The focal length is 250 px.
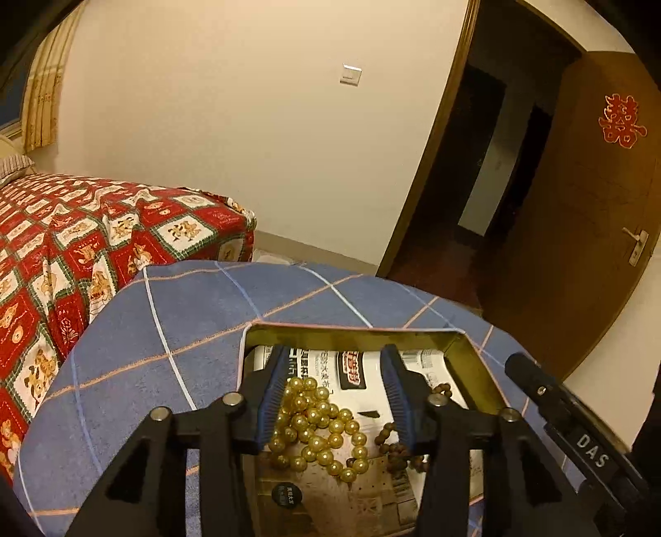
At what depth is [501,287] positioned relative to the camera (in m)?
1.387

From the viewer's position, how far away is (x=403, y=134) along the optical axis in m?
1.019

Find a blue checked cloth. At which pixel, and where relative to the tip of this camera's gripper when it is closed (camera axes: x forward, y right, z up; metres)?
[186,314], offset (0.069, -0.130, 0.008)

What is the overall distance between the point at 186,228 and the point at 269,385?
336 mm

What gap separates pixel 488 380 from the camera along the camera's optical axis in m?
0.178

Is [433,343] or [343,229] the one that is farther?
[343,229]

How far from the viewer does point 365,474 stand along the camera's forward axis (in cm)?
13.7

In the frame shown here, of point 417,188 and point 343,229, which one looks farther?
point 343,229

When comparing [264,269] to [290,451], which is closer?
[290,451]

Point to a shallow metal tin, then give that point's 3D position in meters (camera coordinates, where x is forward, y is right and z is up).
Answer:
(351, 333), at (0.192, 0.014, -0.037)

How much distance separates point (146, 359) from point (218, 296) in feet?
0.313

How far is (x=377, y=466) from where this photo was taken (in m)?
0.143

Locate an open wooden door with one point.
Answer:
[578, 207]

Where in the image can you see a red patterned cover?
(62, 248)

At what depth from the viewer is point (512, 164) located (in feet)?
7.272

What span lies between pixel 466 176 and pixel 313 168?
2.180m

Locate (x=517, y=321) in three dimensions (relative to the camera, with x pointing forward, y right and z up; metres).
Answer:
(1.146, 1.038, -0.210)

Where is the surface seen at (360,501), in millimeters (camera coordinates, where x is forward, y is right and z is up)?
(119, 18, -140)

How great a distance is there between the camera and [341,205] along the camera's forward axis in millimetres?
1259

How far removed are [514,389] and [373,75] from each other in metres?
1.263

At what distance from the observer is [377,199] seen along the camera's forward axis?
4.007 ft
